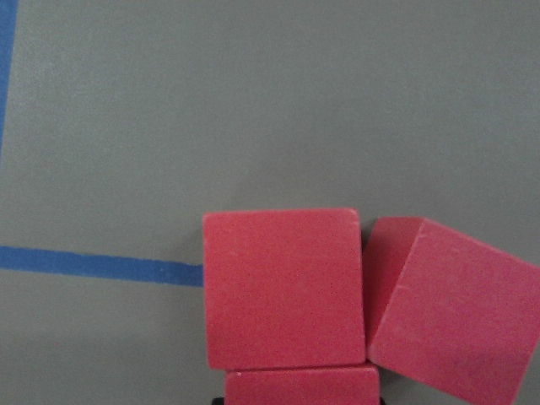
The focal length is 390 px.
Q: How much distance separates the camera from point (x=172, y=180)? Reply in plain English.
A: It's 17.4 cm away.
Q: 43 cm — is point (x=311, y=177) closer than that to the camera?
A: yep
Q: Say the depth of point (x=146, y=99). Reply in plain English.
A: Approximately 17.4 cm.
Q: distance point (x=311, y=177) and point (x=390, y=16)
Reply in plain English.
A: Straight line: 8.3 cm.
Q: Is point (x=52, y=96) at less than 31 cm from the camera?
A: yep
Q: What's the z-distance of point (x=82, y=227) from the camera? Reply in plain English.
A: Close to 17.2 cm.
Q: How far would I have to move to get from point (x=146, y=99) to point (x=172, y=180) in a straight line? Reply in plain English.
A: I'd say 3.8 cm.
